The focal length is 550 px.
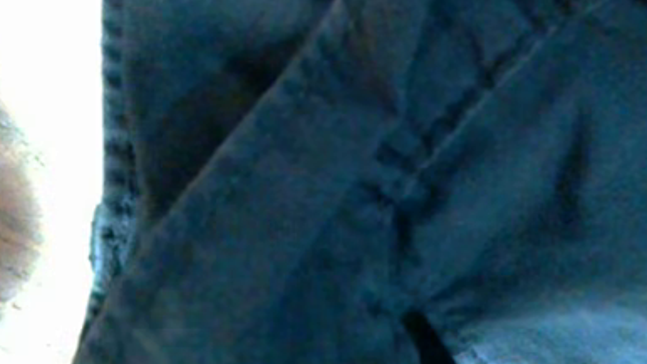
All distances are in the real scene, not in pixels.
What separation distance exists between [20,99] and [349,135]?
0.138ft

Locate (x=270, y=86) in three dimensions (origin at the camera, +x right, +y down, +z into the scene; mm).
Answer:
(-7, -13, 71)

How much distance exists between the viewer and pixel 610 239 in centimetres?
8.8

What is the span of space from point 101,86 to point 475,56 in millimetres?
49

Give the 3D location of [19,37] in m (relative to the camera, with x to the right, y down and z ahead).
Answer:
(-0.036, -0.017, 0.068)

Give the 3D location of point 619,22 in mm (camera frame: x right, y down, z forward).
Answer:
(40, -22, 69)

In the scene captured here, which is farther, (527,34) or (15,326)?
(15,326)

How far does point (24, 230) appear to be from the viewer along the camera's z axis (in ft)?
0.283

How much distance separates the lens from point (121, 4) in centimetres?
6.5

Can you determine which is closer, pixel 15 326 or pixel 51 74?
pixel 51 74

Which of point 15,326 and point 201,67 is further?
point 15,326

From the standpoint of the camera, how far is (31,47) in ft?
0.225

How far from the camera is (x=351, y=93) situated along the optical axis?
0.070 meters

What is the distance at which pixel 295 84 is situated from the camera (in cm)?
7.0

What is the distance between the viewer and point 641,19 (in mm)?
68

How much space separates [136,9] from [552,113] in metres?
0.058

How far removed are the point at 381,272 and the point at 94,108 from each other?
47 millimetres

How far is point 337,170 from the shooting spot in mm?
74

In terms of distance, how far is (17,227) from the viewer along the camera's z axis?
0.086 m

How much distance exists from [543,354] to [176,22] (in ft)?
0.315
